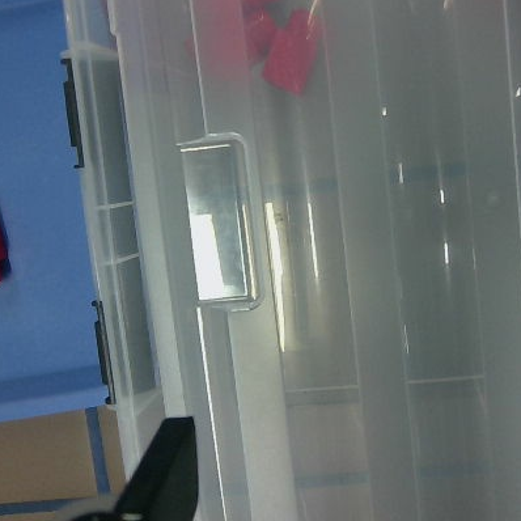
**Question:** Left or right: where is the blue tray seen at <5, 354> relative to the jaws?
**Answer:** left

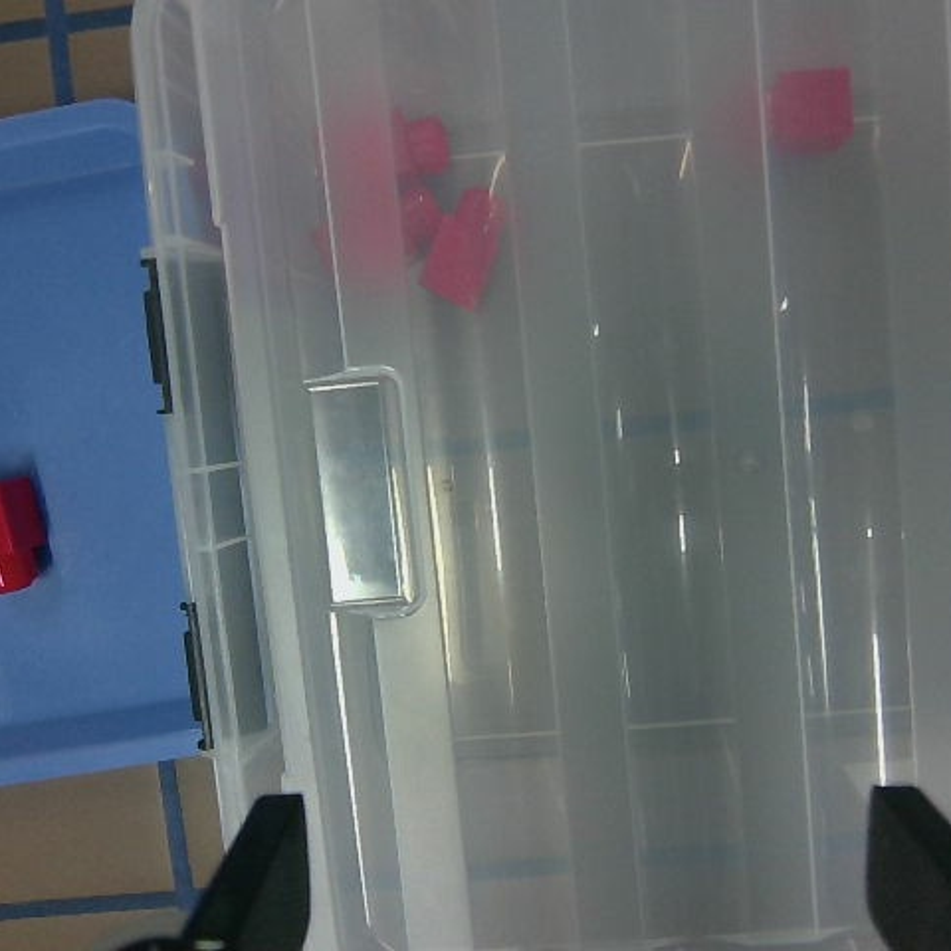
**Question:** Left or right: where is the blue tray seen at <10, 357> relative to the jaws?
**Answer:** left

